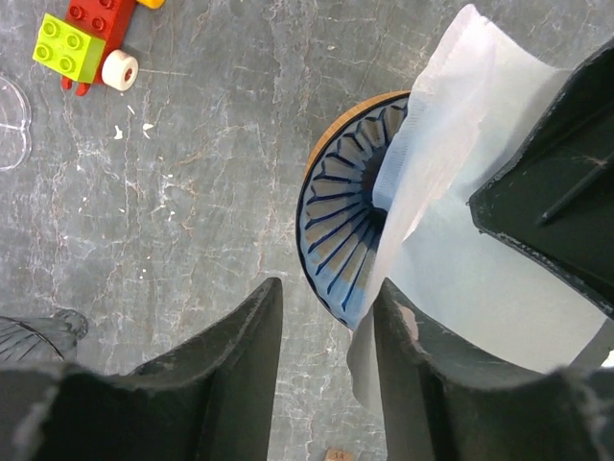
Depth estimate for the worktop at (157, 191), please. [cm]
I'd estimate 35.5 cm.
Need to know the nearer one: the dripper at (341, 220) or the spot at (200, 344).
The spot at (200, 344) sits closer.
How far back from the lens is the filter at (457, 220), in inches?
Around 5.9 in.
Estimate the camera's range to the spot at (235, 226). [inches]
Roughly 14.1 in.
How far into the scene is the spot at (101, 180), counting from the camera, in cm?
The spot at (101, 180) sits about 35.5 cm away.
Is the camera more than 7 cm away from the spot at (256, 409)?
Yep
